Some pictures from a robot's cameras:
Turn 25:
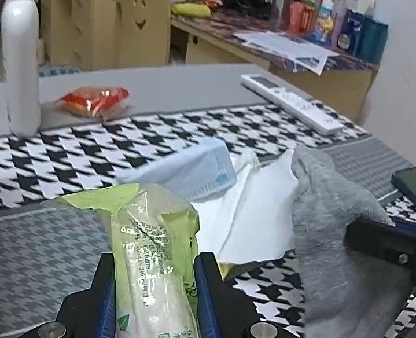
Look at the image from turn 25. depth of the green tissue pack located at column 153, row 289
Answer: 10.0 cm from the camera.
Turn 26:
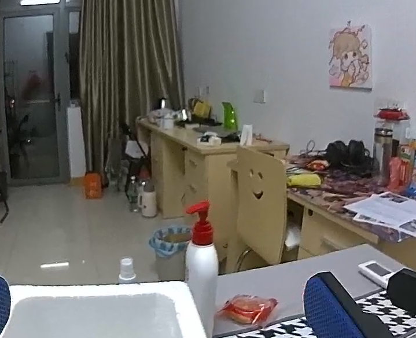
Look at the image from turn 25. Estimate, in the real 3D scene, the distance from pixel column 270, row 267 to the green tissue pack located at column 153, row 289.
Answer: Looks like 18.3 cm.
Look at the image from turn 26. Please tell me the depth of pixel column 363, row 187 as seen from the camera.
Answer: I'd say 124.5 cm.
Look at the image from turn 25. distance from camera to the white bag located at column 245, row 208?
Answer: It's about 25.7 cm away.
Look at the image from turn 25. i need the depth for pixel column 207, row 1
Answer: About 133.8 cm.
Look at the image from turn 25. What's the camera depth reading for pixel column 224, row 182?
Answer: The camera is 27.1 cm from pixel column 224, row 182.
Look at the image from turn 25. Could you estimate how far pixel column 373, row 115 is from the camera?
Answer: Its depth is about 118.7 cm.
